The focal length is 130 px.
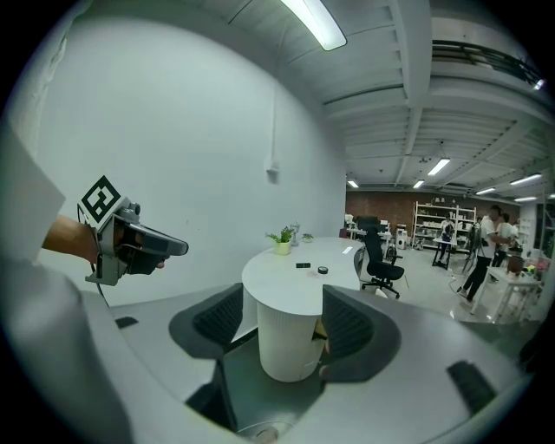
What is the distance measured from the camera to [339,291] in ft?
0.26

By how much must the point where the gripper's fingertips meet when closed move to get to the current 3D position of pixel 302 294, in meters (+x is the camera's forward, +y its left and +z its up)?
(0.315, -0.083, -0.205)

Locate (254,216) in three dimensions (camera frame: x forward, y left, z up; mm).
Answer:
(818, 165, 28)

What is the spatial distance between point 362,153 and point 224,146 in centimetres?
344.8

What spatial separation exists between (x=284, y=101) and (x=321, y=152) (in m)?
0.75

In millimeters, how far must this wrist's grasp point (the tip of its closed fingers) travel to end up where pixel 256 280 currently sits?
448

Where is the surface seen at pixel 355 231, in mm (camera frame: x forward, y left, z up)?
(3810, -2348, -324)

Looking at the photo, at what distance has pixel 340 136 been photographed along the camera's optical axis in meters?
2.03

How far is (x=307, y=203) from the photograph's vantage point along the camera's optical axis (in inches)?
50.51

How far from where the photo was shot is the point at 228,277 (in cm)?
70.8

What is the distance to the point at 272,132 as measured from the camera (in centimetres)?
85.4

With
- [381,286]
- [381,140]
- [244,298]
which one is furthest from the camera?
[381,140]

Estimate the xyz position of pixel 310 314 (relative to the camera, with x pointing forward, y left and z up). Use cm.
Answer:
(32.2, -8.6, -26.6)

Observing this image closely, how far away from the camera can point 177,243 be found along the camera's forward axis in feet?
0.61

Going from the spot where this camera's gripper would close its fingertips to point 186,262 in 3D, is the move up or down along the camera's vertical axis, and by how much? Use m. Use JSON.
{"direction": "down", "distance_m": 0.145}

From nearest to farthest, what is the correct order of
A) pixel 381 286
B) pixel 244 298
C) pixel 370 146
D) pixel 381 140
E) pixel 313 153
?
pixel 244 298
pixel 313 153
pixel 381 286
pixel 381 140
pixel 370 146

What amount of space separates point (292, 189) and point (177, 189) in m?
0.83

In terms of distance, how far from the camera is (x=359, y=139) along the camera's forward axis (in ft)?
7.30

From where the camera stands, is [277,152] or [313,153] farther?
[313,153]

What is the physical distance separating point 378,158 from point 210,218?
4008mm

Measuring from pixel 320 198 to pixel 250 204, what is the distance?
983 millimetres

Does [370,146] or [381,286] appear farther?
[370,146]

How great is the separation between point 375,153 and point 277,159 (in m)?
3.15

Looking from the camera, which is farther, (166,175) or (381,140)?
(381,140)

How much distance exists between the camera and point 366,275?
236.8 cm

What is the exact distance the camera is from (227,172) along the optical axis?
2.149 feet

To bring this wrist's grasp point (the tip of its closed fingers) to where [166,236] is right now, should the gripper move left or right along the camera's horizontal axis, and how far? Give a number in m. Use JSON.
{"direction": "left", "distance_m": 0.179}
